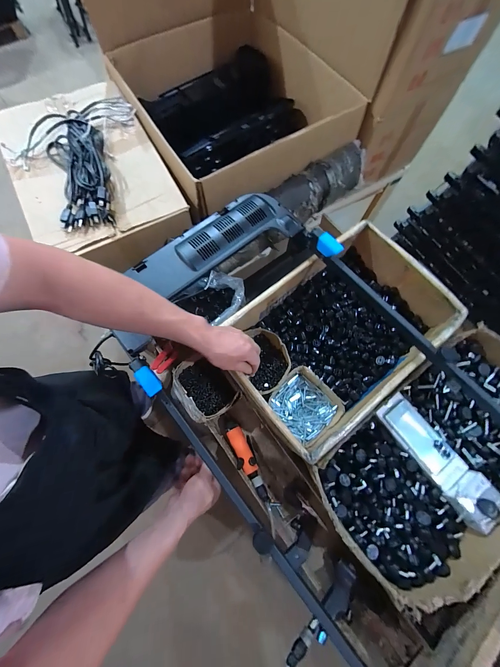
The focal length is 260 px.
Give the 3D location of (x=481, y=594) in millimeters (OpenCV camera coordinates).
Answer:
(448, 505, 497)

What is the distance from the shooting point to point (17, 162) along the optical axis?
0.65 metres

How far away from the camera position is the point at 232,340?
496 mm

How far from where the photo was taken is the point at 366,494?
60.3 cm

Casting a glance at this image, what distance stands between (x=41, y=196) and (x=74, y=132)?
19.8cm

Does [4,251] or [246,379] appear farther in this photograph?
[246,379]

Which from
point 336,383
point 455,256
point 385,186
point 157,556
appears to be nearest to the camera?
point 157,556

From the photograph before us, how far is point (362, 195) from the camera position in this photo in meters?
1.00

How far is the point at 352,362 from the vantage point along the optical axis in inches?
27.05

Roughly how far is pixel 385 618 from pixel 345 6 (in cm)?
157.1

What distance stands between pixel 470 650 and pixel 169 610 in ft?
3.85

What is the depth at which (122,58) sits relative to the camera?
82.7 centimetres

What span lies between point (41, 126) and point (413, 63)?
3.038 ft

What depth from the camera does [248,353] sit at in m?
0.50

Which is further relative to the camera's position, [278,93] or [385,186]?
[385,186]

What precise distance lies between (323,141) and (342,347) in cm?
56.7

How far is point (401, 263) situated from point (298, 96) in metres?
0.74

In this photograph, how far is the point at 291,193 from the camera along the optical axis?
701mm

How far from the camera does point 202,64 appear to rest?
90.2 cm

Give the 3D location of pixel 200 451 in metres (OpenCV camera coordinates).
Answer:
(-0.091, 0.215, 0.468)

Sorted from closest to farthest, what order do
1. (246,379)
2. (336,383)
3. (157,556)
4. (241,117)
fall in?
(157,556) → (246,379) → (336,383) → (241,117)

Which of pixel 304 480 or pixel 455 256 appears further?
pixel 455 256

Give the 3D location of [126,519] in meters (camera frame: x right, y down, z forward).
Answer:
(-0.281, 0.422, 0.584)
